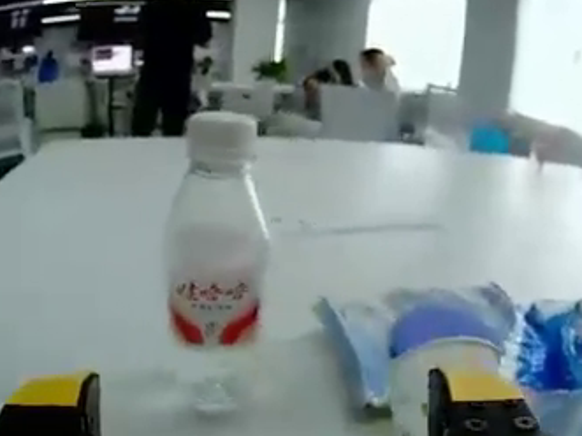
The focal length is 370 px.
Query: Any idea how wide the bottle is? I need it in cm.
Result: roughly 4.8 centimeters
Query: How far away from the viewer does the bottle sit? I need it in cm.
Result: I'd say 16.8 centimeters.
